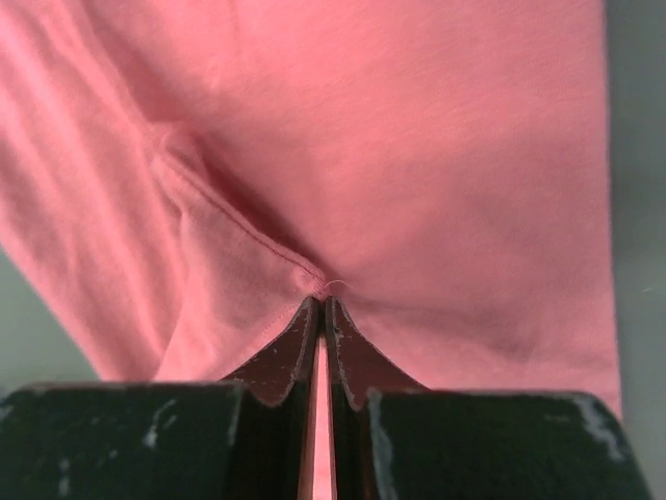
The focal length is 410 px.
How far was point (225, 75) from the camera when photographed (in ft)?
0.408

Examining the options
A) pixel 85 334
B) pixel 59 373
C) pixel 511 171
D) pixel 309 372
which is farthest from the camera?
pixel 59 373

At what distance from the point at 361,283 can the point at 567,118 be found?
3.20 inches

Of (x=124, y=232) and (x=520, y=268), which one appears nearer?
(x=520, y=268)

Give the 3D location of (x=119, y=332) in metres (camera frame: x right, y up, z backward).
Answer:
(-0.103, -0.038, -0.195)

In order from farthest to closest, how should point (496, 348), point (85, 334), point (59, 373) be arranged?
point (59, 373)
point (85, 334)
point (496, 348)

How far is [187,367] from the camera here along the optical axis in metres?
0.186

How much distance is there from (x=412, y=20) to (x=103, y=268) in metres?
0.158

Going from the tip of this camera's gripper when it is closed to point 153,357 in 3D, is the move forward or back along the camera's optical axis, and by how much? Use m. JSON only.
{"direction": "forward", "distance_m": 0.051}

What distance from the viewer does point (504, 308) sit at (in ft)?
0.462

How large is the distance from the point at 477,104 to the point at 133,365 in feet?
0.634

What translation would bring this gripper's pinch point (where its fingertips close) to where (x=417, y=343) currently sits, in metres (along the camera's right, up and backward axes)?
(0.037, -0.015, -0.009)

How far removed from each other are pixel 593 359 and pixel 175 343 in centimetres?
17.2

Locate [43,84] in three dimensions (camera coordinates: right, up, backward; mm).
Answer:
(-100, 58, -139)

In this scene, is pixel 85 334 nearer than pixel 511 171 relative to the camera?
No

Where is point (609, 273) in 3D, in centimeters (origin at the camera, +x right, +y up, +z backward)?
(8.8, -0.6, -12.9)

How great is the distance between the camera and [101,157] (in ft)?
0.490

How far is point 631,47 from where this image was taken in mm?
99

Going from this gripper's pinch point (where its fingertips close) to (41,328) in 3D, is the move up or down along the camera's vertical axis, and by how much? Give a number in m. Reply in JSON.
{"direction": "down", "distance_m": 0.022}

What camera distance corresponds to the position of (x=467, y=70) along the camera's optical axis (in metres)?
0.107

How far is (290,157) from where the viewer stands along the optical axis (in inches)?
5.26

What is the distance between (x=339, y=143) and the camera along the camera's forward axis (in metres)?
0.128

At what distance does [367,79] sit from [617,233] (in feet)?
0.289

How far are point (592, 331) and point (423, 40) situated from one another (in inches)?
4.39

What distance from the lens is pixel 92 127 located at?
0.472 ft

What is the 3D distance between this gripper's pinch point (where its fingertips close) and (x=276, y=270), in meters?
0.022

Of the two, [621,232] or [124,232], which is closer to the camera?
[621,232]
